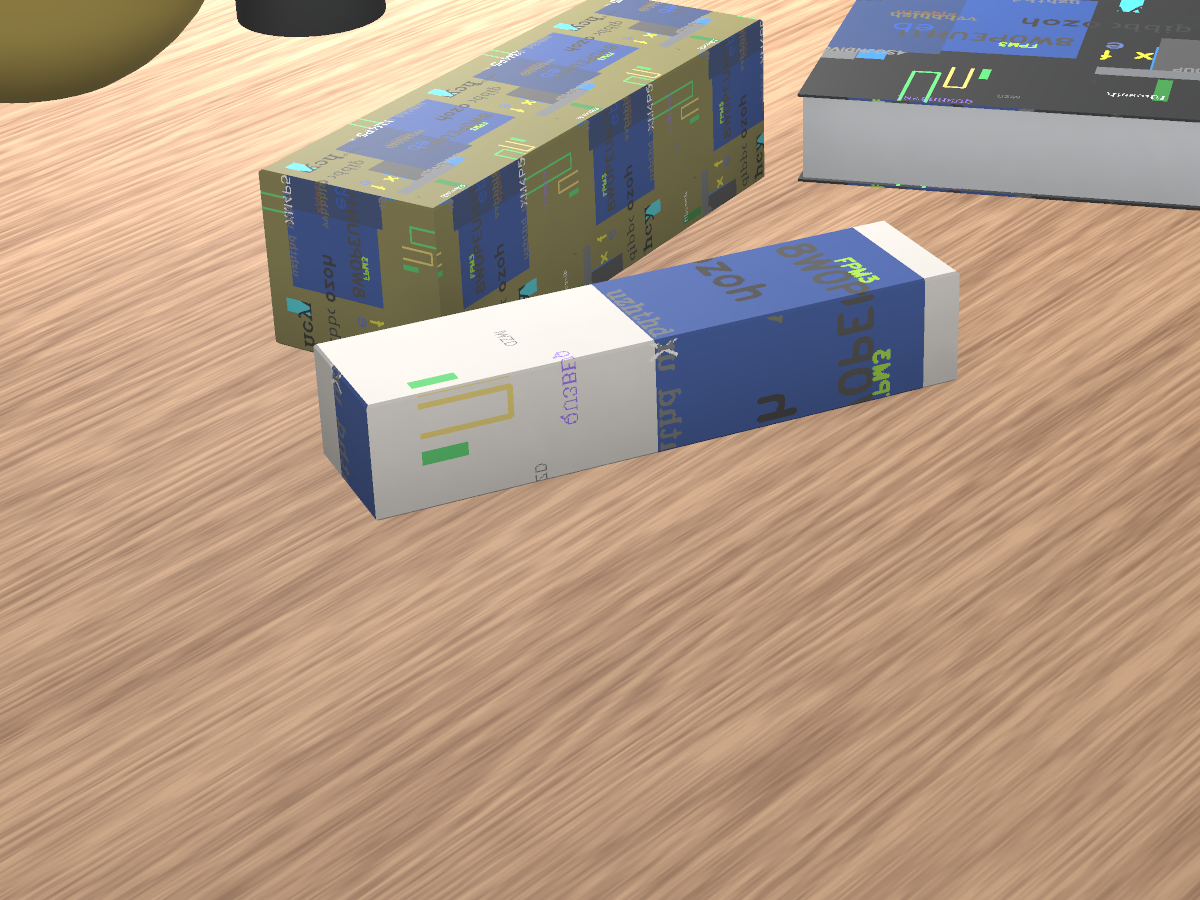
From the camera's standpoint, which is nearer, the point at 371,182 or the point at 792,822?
the point at 792,822

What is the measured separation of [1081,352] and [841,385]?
0.087m

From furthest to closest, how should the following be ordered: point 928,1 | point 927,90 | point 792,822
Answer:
point 928,1
point 927,90
point 792,822

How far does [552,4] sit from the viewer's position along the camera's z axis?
1.191 metres

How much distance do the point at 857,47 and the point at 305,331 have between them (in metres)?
0.266

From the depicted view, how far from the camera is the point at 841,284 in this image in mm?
827

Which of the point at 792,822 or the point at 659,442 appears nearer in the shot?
the point at 792,822

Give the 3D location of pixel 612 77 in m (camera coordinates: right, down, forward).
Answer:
(0.004, -0.127, 0.927)

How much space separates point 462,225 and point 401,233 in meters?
0.019

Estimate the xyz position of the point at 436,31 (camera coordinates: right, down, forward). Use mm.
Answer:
(-70, -179, 1165)

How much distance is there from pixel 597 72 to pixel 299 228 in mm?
130

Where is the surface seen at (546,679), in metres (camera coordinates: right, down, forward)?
(-0.014, 0.060, 0.706)

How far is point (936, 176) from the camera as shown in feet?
3.234

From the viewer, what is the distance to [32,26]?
104.6 centimetres

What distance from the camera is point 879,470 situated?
31.49 inches

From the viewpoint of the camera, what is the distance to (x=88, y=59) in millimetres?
1072

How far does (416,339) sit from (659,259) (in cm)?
16.1

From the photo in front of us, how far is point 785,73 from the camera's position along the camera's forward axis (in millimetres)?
1102

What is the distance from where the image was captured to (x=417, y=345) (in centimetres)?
80.0

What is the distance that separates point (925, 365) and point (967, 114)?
0.534ft

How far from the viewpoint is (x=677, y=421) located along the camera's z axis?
81.2 cm

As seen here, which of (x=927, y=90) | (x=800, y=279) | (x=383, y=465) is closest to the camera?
(x=383, y=465)
